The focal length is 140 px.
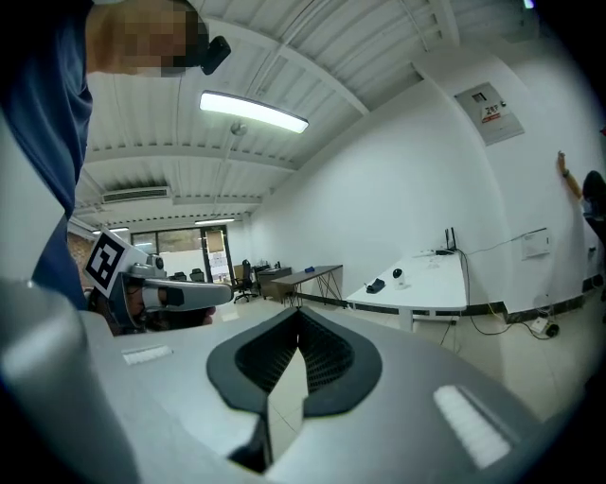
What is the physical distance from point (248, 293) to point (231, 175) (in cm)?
293.0

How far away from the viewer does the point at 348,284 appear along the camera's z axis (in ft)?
6.642

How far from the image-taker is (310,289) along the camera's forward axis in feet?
8.848

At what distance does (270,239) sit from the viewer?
3.738 metres

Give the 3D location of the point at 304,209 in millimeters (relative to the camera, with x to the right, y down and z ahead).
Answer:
(51, -517, 2617)

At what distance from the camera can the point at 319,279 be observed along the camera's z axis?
2415 mm

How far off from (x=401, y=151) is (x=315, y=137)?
1.355m

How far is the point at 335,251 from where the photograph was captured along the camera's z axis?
2.177 meters

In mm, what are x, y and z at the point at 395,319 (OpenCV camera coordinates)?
(1115, 978, 1388)

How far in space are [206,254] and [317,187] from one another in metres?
4.070

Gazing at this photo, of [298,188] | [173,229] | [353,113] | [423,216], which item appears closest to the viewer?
[423,216]

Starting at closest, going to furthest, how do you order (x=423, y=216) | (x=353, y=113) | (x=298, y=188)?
(x=423, y=216) < (x=353, y=113) < (x=298, y=188)

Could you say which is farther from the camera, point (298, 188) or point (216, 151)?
point (298, 188)

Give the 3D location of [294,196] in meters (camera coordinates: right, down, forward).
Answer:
(-0.134, -0.824, 2.796)

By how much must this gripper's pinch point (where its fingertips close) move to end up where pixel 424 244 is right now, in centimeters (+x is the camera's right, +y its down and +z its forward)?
(131.5, 2.4, 113.9)

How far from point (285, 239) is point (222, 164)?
76.92 inches

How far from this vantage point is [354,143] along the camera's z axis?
1.699 m

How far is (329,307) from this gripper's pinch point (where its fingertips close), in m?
2.434

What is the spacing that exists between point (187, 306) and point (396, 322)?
1914 millimetres

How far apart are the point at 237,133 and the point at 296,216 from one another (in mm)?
1799

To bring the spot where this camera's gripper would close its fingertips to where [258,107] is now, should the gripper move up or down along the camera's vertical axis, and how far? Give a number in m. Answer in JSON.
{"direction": "up", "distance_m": 1.291}

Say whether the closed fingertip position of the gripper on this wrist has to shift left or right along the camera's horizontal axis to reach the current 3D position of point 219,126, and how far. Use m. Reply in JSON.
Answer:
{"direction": "left", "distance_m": 1.052}

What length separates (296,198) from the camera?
9.056ft

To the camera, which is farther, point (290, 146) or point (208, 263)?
point (208, 263)

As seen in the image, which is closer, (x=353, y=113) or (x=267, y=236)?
(x=353, y=113)

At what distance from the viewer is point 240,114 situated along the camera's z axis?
1080 mm

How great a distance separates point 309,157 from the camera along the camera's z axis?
2.377 metres
